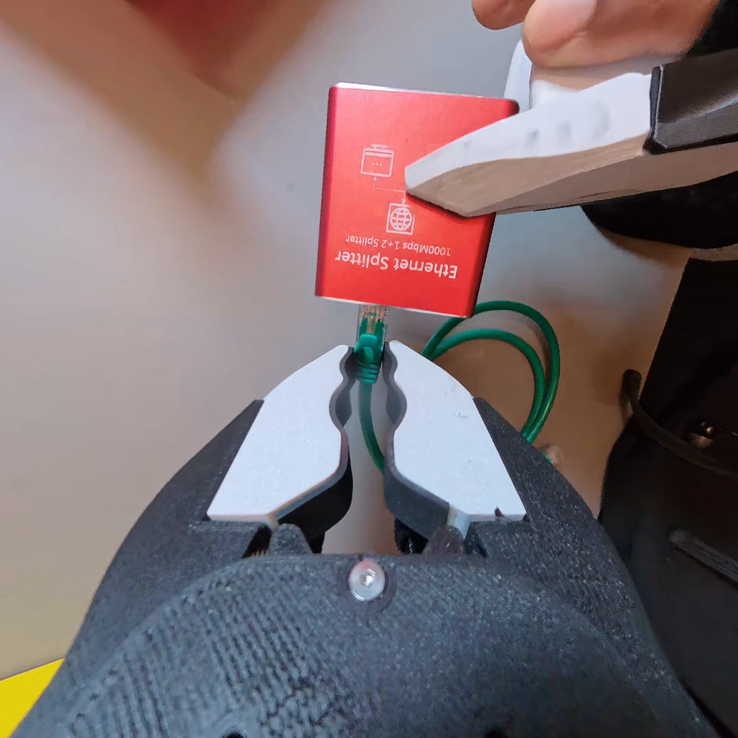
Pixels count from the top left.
Input: Report the point-to-point distance between the surface at (472,108) and the surface at (146,461). Answer in centimeters.
Output: 21.2 centimetres
Input: What's the depth to the surface at (424,432)? Answer in centimeters.
Output: 8.3 centimetres
Input: Report the depth difference of the surface at (146,461) with respect to the surface at (472,108). Answer in centimeters.
Output: 8.1 centimetres
Input: What is the distance between the camera and the surface at (517,613)? Answer in centimeters.
Output: 4.6 centimetres
Input: Let me know the depth of the surface at (230,487). Answer in centimeters.
Output: 6.8 centimetres
Input: Determine whether the surface at (670,198) or the surface at (177,35) is closer to the camera.
Output: The surface at (177,35)
